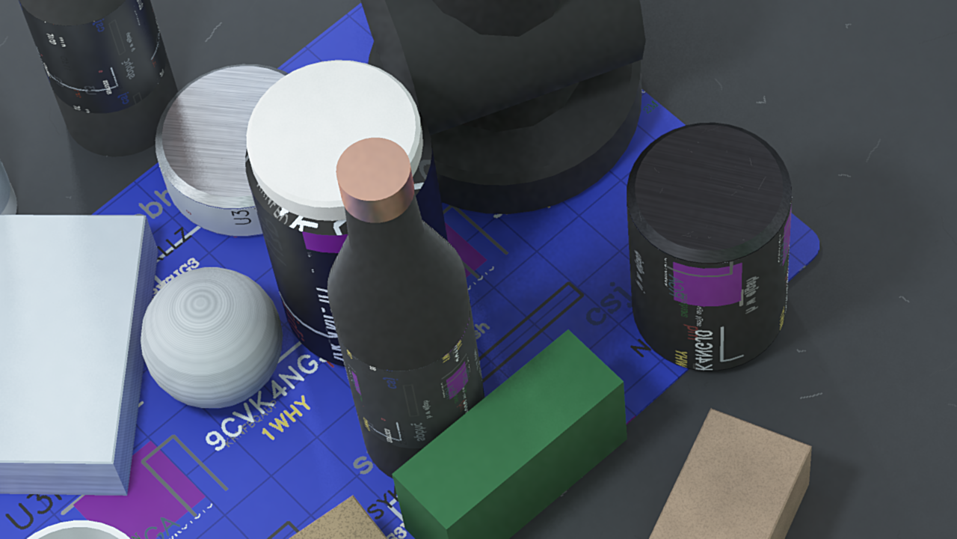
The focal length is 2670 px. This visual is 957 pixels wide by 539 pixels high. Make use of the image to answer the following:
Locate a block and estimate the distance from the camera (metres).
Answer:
(515, 448), 1.194 metres

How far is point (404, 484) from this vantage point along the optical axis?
1189 millimetres

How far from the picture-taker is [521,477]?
1197 mm

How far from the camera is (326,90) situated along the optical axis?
46.71 inches

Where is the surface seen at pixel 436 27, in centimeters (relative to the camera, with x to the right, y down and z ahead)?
(-1.9, -11.1, 122.2)

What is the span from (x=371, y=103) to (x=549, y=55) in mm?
106

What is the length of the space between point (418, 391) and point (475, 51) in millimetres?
167

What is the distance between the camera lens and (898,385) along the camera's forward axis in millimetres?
1262

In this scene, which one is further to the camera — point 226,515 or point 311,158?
point 226,515

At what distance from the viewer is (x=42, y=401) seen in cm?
125.0

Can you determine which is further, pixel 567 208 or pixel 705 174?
pixel 567 208

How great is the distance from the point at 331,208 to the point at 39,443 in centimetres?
19.3

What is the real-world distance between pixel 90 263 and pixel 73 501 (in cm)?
11.5

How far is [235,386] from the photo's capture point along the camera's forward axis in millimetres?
1242

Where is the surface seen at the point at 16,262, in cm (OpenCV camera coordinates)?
(-22.3, -0.3, 128.9)

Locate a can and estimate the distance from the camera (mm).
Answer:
[709,245], 1179 mm

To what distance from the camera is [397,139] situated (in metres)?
1.171

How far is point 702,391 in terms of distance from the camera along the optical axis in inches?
49.93
